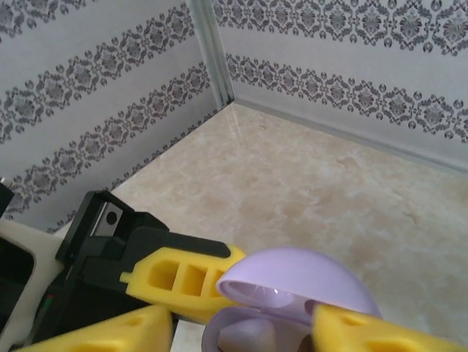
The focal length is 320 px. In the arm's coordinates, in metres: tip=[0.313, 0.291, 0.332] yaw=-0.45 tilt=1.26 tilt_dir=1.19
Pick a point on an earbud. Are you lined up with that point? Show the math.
Earbud: pixel (242, 339)
Going straight down, the gripper lands at: (243, 321)
Error right in the image: about -0.001 m
Error up in the image: about -0.005 m
Image right, in the arm's axes = (cos(yaw), sin(yaw)) = (cos(-0.45), sin(-0.45)) = (0.900, -0.435)
Image up, in the arm's axes = (-sin(yaw), cos(yaw)) = (0.435, 0.900)
Move = error right * image right + error up * image up = -0.001 * (0.900, -0.435) + (-0.005) * (0.435, 0.900) = (-0.003, -0.004) m
New position = tip + move = (0.313, 0.291) + (-0.003, -0.004) = (0.310, 0.287) m
Length of the move = sqrt((-0.003)^2 + (-0.004)^2) = 0.005 m
Lined up (within 0.02 m)? 0.005 < 0.02, so yes
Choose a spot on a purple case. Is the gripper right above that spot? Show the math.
Purple case: pixel (298, 279)
Going straight down, the gripper lands at: (243, 321)
Error right in the image: about 0.017 m
Error up in the image: about 0.004 m
Image right, in the arm's axes = (cos(yaw), sin(yaw)) = (cos(-0.45), sin(-0.45)) = (0.900, -0.435)
Image up, in the arm's axes = (-sin(yaw), cos(yaw)) = (0.435, 0.900)
Move = error right * image right + error up * image up = 0.017 * (0.900, -0.435) + 0.004 * (0.435, 0.900) = (0.017, -0.004) m
New position = tip + move = (0.313, 0.291) + (0.017, -0.004) = (0.330, 0.287) m
Length of the move = sqrt(0.017^2 + (-0.004)^2) = 0.017 m
Lined up (within 0.02 m)? 0.017 < 0.02, so yes
